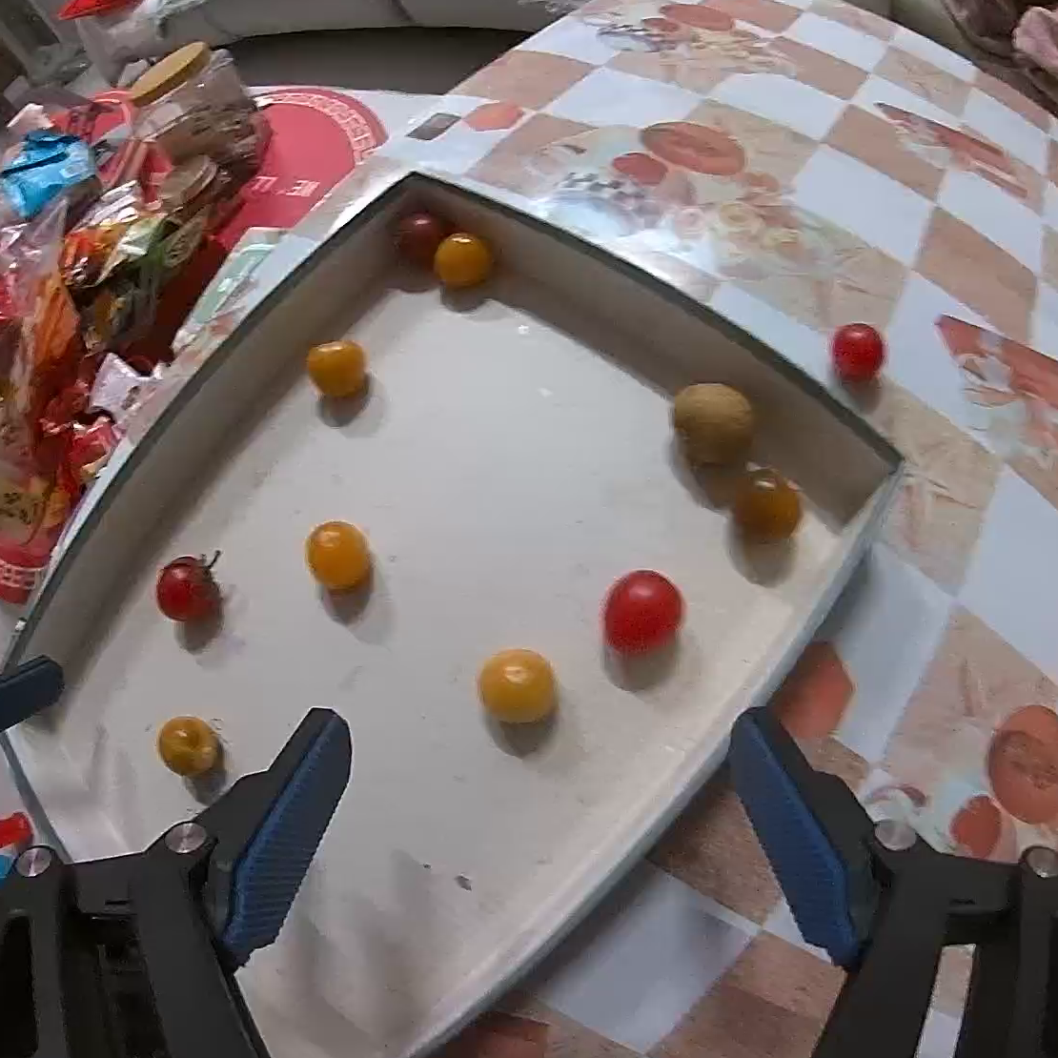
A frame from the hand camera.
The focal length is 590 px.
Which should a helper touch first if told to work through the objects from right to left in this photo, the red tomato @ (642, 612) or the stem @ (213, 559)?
the red tomato
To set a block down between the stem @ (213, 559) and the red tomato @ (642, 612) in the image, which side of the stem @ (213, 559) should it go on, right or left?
right
